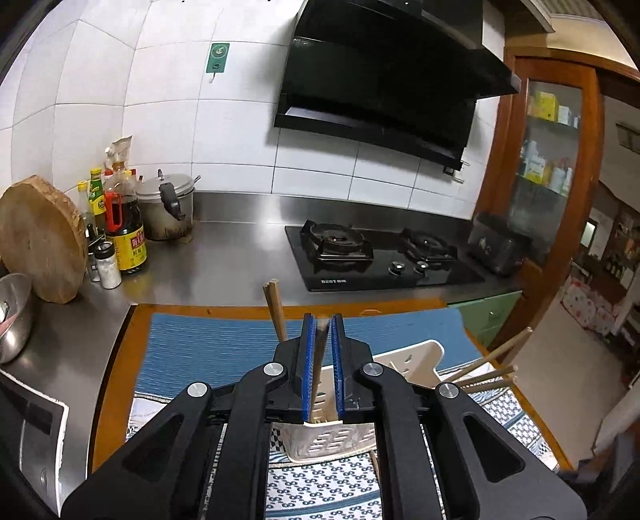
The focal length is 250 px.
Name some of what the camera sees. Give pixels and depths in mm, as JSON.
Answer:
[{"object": "worktop", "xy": [223, 260], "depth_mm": 672}, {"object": "white basket", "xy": [416, 356], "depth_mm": 282}]

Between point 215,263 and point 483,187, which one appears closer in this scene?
point 215,263

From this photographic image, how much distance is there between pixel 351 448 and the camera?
0.244m

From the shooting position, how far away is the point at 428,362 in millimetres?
284

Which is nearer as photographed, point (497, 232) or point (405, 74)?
point (405, 74)

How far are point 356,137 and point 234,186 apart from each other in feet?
1.672

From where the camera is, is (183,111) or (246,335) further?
(183,111)

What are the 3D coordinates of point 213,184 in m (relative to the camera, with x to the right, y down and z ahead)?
(-0.420, -0.286, 0.855)

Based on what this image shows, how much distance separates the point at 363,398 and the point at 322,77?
922 millimetres

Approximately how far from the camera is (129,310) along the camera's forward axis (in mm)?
410

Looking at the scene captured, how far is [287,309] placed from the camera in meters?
0.524

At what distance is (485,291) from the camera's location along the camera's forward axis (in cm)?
82.7

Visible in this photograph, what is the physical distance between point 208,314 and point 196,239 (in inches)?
15.33

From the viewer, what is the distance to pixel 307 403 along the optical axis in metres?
0.068

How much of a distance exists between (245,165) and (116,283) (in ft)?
2.041

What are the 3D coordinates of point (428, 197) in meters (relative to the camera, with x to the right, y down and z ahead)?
(0.539, -0.312, 1.154)

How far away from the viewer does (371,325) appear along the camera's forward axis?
480 mm

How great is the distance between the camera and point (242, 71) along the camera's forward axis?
0.667m
